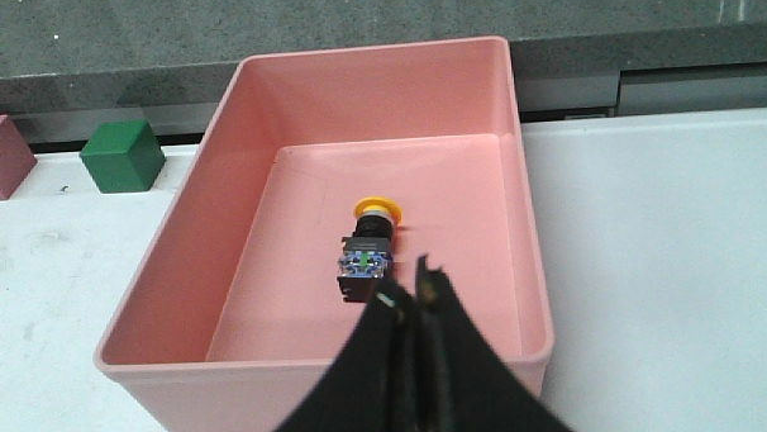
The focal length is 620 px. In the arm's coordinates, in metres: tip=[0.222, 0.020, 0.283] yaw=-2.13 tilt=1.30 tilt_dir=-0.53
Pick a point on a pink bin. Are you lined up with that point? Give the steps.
Pink bin: pixel (232, 319)
Going straight down, the gripper lands: below the picture
Error right in the picture ≈ -0.166 m
Error up in the picture ≈ 0.223 m
Picture right, in the arm's axes = (cos(yaw), sin(yaw)) = (cos(-2.13), sin(-2.13)) = (-0.531, -0.848)
Picture up, in the arm's axes = (-sin(yaw), cos(yaw)) = (0.848, -0.531)
Move = error right × picture right + error up × picture up = -0.166 × (-0.531, -0.848) + 0.223 × (0.848, -0.531) = (0.277, 0.022) m
Goal = tip + move = (0.222, 0.020) + (0.277, 0.022) = (0.499, 0.042) m
Length of the move = √(0.277² + 0.022²) = 0.278 m
Lined up (within 0.02 m)? 0.278 ≥ 0.02, so no
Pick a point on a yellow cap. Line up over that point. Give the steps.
Yellow cap: pixel (375, 203)
Going straight down, the gripper lands: below the picture
Error right in the picture ≈ -0.057 m
Error up in the picture ≈ 0.298 m
Picture right, in the arm's axes = (cos(yaw), sin(yaw)) = (cos(-2.13), sin(-2.13)) = (-0.531, -0.848)
Picture up, in the arm's axes = (-sin(yaw), cos(yaw)) = (0.848, -0.531)
Move = error right × picture right + error up × picture up = -0.057 × (-0.531, -0.848) + 0.298 × (0.848, -0.531) = (0.283, -0.110) m
Goal = tip + move = (0.222, 0.020) + (0.283, -0.110) = (0.505, -0.090) m
Length of the move = √(0.283² + (-0.110)²) = 0.304 m
Lined up before the move (within 0.02 m)? 0.304 ≥ 0.02, so no
